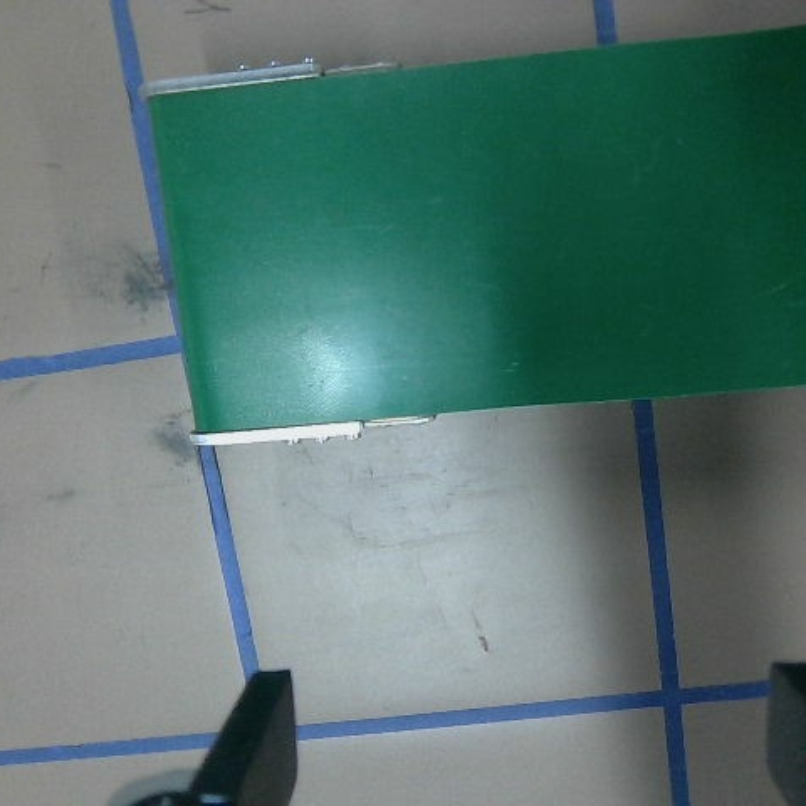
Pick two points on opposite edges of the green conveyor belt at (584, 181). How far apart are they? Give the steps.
Physical span ≈ 14.9 cm
Endpoints: (572, 53), (607, 399)
Span in pixels = √((607 - 572)² + (399 - 53)²) = 348 px
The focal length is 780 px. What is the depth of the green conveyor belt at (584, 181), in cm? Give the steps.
Depth = focal length × physical span / span in pixels = 780 × 14.9 / 348 = 33.4 cm
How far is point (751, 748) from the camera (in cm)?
44.8
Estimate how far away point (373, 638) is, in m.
0.45
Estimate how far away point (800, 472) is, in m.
0.42
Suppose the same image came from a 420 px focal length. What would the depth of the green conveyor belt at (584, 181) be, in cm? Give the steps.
Depth = focal length × physical span / span in pixels = 420 × 14.9 / 348 = 18.0 cm
